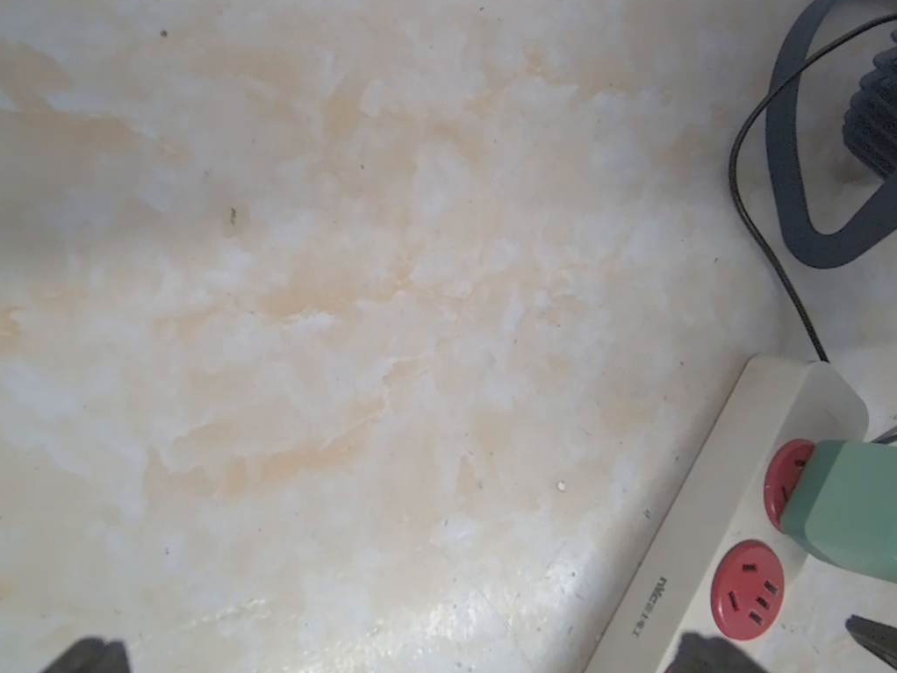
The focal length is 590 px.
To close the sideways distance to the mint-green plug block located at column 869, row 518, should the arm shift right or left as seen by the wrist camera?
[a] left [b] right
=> [b]
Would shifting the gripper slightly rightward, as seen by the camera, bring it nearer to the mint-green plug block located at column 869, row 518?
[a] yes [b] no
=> [a]
